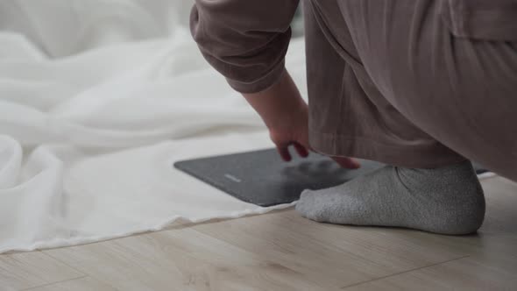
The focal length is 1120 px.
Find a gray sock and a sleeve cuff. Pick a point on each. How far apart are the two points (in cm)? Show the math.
Gray sock: pixel (403, 200), depth ~ 150.7 cm
Sleeve cuff: pixel (260, 81), depth ~ 154.5 cm
Difference in the image plane ~ 25.2 cm
Depth difference = 154.5 - 150.7 = 3.8 cm
Straight-line distance = sqrt(difference in the image plane**2 + depth difference**2) = sqrt(25.2**2 + 3.8**2) = 25.5 cm
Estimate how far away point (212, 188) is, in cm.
171.8
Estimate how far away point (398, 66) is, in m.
1.30
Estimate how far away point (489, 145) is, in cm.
127.2
